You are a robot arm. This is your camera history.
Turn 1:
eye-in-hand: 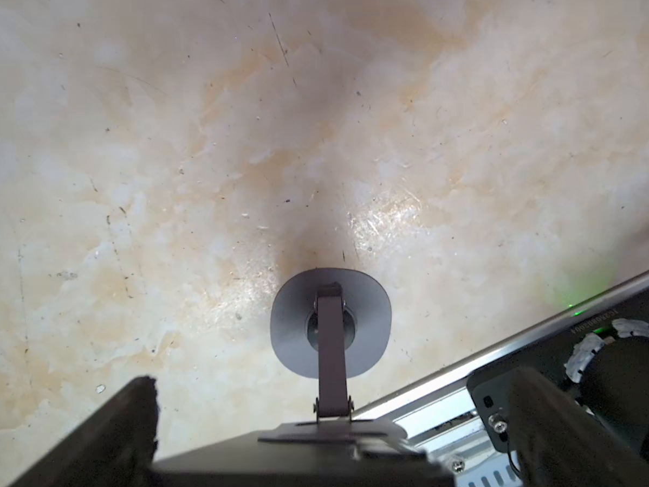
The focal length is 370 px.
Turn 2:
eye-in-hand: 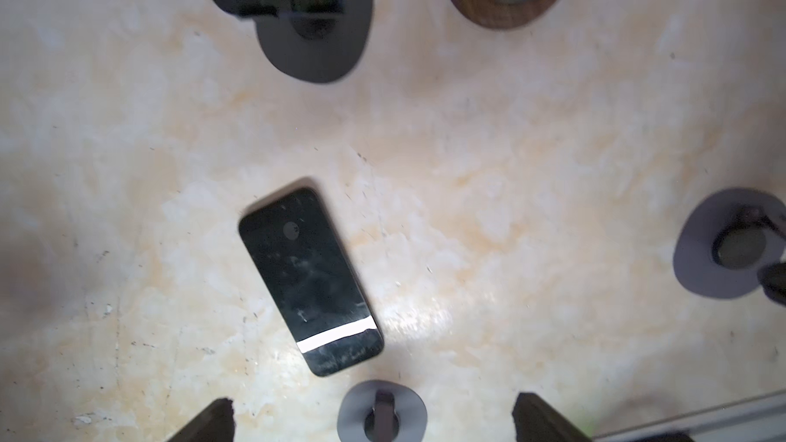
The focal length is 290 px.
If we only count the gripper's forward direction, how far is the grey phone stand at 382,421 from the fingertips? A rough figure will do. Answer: about 10 cm
